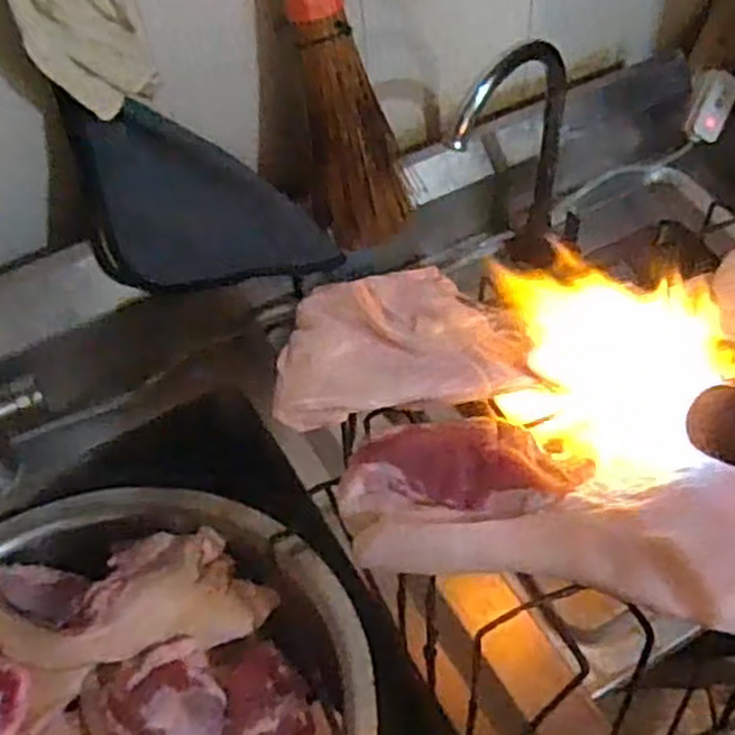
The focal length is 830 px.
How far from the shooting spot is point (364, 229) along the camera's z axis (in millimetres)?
752

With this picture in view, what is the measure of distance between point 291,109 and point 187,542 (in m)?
0.400

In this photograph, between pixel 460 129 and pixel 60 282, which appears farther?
pixel 60 282

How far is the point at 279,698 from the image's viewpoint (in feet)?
2.162

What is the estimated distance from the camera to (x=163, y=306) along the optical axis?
2.407 ft

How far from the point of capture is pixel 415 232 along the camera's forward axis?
0.929 meters

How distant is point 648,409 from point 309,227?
0.405m

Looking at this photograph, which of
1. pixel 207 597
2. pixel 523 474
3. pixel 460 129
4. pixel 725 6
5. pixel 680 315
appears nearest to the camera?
pixel 523 474

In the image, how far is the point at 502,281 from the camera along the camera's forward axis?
491 millimetres

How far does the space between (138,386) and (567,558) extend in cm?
47.9

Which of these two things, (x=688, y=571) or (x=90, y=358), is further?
(x=90, y=358)

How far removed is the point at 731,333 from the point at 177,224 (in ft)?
1.480

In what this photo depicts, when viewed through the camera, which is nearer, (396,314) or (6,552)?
(396,314)

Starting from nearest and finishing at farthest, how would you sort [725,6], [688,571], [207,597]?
[688,571] < [207,597] < [725,6]

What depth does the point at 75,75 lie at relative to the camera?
612mm

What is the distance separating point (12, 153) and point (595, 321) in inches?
20.50

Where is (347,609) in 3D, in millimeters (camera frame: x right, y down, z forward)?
(-16, 198, 686)

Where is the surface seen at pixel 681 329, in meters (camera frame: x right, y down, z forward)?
(0.175, -0.021, 0.449)

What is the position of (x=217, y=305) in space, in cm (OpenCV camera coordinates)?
(-13.5, -5.6, 75.1)

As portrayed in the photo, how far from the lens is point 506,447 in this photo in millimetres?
413

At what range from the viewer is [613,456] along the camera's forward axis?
417 millimetres

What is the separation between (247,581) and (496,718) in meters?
0.263

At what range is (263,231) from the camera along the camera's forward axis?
736 mm
